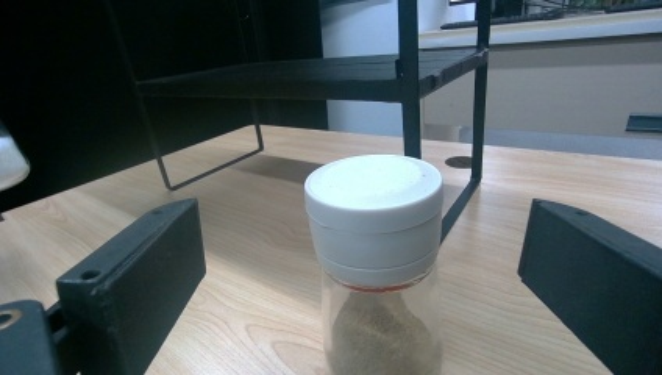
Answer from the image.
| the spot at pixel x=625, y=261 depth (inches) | 2.7 |
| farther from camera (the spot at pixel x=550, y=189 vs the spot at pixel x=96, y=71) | spot at pixel x=96, y=71 |
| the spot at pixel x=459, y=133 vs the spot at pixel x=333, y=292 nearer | spot at pixel x=333, y=292 |
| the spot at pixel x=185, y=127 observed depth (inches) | 53.5 |
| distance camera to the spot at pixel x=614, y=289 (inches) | 2.8 |
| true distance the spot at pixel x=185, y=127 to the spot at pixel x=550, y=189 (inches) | 51.1 |
